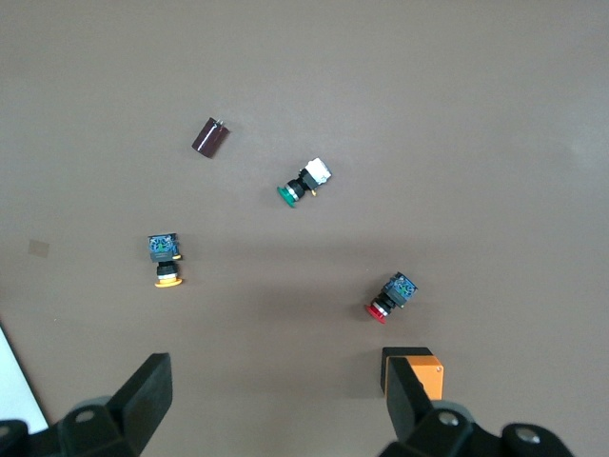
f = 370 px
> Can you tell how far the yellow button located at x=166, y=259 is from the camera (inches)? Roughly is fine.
About 21 inches.
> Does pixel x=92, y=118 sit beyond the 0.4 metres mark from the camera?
yes
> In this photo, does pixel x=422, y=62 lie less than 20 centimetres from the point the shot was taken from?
no
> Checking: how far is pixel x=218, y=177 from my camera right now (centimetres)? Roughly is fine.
Approximately 56 centimetres.
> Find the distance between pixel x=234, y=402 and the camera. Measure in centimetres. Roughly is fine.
Depth: 60 centimetres.
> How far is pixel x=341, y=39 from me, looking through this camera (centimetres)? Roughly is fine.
Looks like 54 centimetres.
